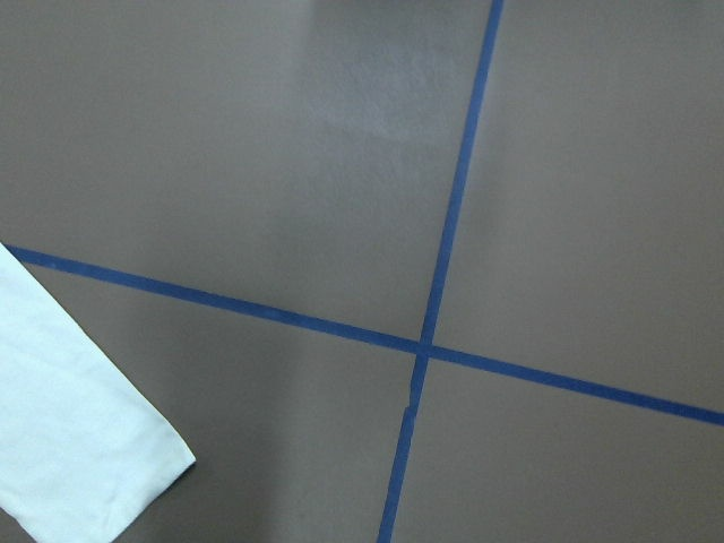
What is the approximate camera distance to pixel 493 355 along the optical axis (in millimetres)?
409

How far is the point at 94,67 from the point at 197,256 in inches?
6.89

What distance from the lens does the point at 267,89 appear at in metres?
0.424

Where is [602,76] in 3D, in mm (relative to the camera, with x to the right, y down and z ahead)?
(204, -165, 446)

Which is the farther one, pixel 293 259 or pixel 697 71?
pixel 697 71

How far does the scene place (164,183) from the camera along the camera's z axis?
407mm

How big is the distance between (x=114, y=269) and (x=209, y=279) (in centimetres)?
7.1

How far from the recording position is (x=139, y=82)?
1.368 feet

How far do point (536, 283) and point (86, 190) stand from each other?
1.180 ft

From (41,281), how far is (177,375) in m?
0.124

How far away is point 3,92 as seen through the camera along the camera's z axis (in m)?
0.408

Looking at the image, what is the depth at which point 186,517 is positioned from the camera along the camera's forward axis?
0.378 meters

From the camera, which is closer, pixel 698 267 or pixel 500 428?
pixel 500 428

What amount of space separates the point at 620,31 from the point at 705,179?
0.147 m

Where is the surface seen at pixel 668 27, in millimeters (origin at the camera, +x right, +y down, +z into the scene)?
(268, -213, 458)

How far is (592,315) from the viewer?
41.9cm

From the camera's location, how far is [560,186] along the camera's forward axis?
431 millimetres

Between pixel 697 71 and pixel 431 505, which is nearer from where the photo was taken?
pixel 431 505

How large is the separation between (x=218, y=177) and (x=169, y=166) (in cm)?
3.9

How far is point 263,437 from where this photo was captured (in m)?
0.388

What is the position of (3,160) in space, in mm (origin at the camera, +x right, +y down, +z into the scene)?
(-277, -85, 401)
